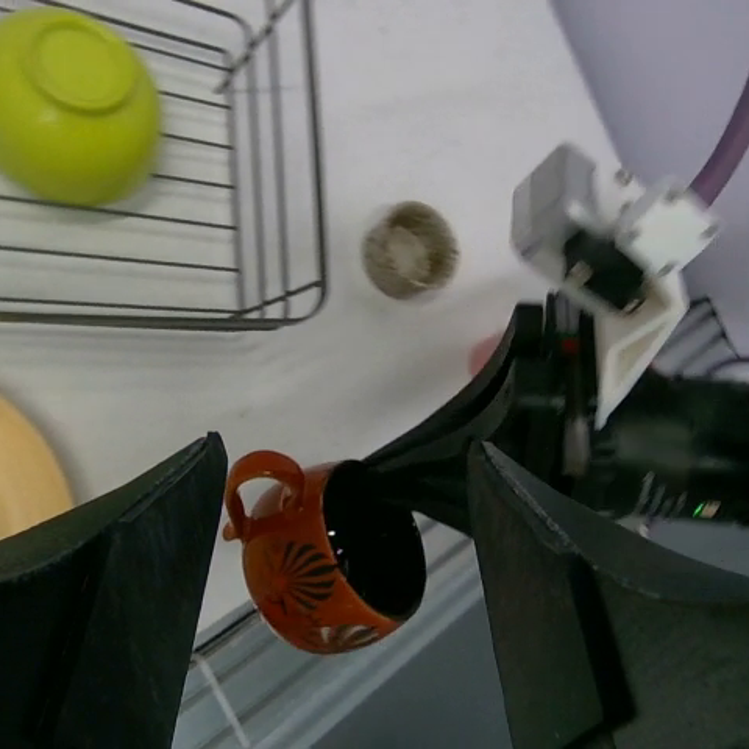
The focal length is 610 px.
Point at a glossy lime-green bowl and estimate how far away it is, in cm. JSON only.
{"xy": [61, 100], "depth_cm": 31.3}
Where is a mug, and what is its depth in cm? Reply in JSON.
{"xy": [334, 565], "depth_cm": 24.0}
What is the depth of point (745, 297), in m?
0.713
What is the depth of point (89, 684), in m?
0.079
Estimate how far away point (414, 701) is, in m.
0.444
